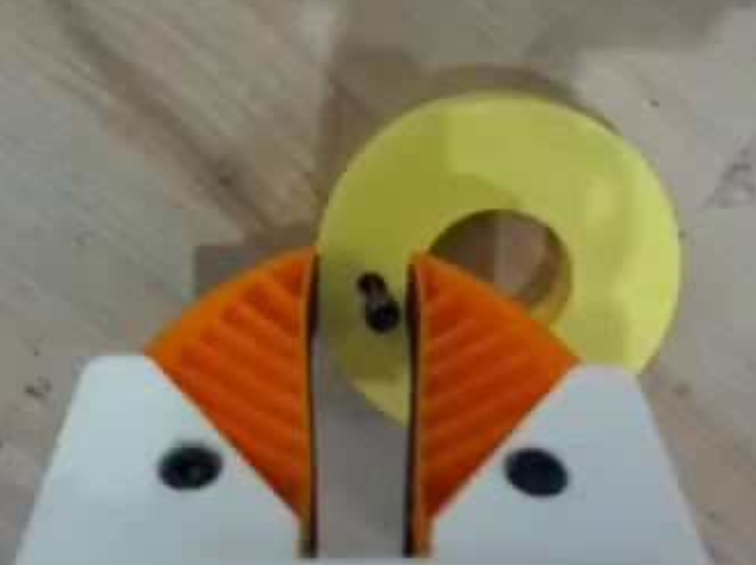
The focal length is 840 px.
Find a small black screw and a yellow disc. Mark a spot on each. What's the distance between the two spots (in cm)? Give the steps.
Small black screw: at (375, 297), depth ≈ 19.2 cm
Yellow disc: at (605, 221), depth ≈ 19.3 cm
Gap in the image plane ≈ 5.5 cm
Depth gap = 19.3 − 19.2 = 0.1 cm
Total distance = √(gap in the image plane² + depth gap²) = √(5.5² + 0.1²) = 5.5 cm
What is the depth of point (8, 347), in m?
0.23
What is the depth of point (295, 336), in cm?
16.9
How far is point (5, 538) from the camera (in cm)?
24.7
